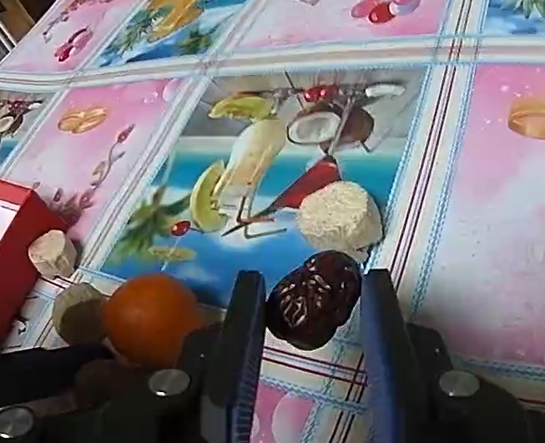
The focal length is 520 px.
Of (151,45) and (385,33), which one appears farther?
(151,45)

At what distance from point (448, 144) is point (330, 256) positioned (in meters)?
0.085

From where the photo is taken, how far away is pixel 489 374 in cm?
13.4

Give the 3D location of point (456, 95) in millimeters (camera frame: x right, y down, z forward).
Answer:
(76, -51, 199)

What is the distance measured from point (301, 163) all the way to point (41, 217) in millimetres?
134

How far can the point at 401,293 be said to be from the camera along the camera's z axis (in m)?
0.162

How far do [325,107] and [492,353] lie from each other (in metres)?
0.135

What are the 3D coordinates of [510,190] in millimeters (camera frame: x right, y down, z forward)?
(82, -9, 164)

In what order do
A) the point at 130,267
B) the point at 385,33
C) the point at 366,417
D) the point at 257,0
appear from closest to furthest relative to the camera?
the point at 366,417 → the point at 130,267 → the point at 385,33 → the point at 257,0

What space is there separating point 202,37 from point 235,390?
0.281m

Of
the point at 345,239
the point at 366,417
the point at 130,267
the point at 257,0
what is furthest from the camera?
the point at 257,0

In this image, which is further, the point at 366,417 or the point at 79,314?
the point at 79,314

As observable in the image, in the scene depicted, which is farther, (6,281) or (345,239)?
(6,281)

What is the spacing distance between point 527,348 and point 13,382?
0.164 metres

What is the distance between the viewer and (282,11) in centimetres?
29.8

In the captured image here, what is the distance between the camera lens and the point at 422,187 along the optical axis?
0.597 feet

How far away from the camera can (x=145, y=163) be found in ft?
0.862

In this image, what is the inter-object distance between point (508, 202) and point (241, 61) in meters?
0.175

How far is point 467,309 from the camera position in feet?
0.487

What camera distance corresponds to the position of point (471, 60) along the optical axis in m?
0.206

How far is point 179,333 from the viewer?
16.6 centimetres

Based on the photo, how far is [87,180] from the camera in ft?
0.908

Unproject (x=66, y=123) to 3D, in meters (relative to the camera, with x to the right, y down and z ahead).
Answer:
(-0.143, -0.064, 0.330)
